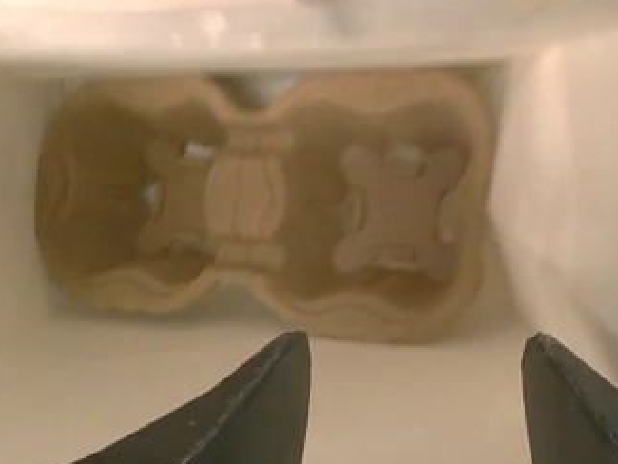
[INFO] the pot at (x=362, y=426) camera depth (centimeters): Pot not visible
